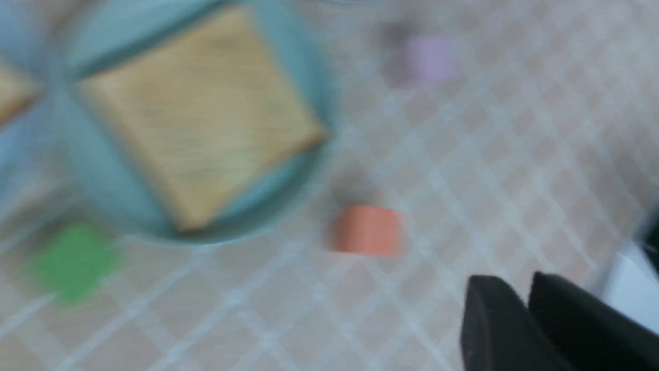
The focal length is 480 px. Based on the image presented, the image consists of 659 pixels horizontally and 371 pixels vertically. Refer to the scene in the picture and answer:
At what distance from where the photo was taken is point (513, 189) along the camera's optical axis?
0.47 m

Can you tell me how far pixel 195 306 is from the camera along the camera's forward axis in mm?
327

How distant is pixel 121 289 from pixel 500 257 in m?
0.33

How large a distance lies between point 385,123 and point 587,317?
0.33 m

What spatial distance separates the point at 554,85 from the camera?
1.703 ft

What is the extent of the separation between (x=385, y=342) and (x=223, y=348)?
0.13 meters

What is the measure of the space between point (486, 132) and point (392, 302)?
191 millimetres

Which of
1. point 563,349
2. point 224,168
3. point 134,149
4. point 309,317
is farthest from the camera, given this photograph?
point 309,317

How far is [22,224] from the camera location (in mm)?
290

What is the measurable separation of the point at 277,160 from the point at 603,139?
39.5 centimetres

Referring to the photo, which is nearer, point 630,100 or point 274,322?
point 274,322

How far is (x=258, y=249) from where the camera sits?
0.35m

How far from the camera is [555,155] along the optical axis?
0.51 metres

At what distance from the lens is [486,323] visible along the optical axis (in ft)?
0.32

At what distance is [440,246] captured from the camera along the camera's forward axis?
42.4 centimetres

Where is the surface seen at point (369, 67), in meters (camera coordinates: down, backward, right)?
(-0.101, -0.416, 0.034)

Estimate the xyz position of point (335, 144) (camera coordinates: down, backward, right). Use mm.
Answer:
(-33, -391, 5)

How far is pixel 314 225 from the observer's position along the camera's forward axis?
1.226 feet

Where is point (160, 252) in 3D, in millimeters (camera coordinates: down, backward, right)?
(45, -321, -112)

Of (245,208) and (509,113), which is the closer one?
(245,208)

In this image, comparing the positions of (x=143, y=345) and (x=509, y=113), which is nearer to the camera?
(x=143, y=345)

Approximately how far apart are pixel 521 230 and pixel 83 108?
38.7cm

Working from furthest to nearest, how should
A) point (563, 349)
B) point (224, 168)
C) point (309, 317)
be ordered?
1. point (309, 317)
2. point (224, 168)
3. point (563, 349)
